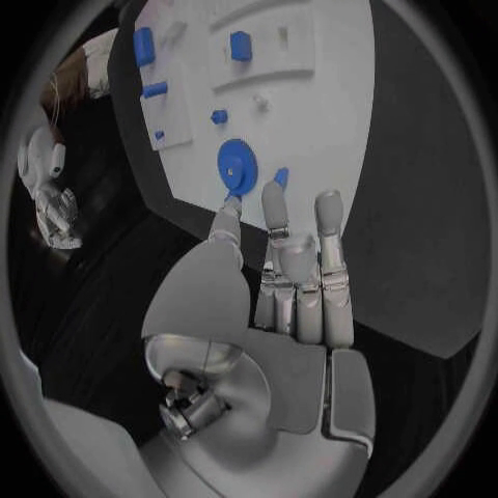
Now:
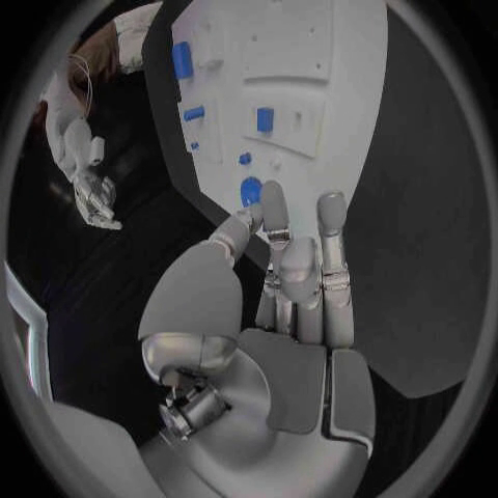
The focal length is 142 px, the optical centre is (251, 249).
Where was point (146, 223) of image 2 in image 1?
[125, 257]
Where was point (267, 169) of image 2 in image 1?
[249, 120]
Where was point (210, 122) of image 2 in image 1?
[174, 96]
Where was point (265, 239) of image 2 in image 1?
[260, 227]
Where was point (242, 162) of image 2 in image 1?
[216, 120]
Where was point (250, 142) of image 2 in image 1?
[224, 92]
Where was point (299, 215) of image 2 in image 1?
[302, 165]
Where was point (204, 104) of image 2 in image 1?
[167, 77]
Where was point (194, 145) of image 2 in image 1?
[159, 135]
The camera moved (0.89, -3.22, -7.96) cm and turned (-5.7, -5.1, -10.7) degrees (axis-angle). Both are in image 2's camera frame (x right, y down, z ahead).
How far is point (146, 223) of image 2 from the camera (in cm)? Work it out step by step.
Match in image 1: (125, 257)
Lens distortion: too large to triangulate
Depth ≈ 87.1 cm
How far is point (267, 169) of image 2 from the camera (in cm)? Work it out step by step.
Match in image 1: (249, 120)
Lens distortion: too large to triangulate
Depth ≈ 20.2 cm
